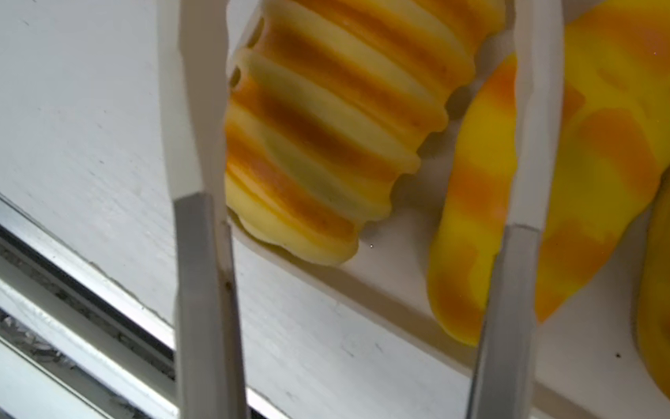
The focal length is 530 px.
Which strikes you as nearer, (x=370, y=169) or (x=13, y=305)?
(x=370, y=169)

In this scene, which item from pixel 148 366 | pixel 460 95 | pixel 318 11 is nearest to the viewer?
pixel 318 11

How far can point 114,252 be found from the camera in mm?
193

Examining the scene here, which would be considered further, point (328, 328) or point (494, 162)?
point (328, 328)

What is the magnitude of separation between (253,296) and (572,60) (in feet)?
0.415

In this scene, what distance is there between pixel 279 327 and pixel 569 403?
0.106 m

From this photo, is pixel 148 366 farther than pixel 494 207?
Yes

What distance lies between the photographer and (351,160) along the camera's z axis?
0.478ft

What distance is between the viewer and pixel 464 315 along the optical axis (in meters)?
0.154

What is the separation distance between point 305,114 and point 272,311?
0.077 meters

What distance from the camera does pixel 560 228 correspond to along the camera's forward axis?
0.146 meters

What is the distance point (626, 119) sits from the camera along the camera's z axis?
14.6 centimetres

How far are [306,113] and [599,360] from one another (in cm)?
13.3

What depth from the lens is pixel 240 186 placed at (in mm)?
152

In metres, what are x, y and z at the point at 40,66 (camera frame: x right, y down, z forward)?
(-0.104, -0.047, 0.189)

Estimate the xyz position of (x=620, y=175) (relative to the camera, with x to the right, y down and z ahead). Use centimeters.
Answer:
(7.9, -0.9, 14.5)

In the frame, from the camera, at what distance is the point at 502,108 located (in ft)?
0.500

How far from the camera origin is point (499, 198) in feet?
0.488

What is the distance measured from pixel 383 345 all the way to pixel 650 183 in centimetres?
9.9

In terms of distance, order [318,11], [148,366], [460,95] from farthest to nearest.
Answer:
[148,366] > [460,95] > [318,11]

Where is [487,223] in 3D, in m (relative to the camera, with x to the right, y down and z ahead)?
(0.044, 0.004, 0.150)

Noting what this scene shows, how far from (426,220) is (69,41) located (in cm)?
13.8

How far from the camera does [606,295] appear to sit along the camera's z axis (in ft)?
0.609
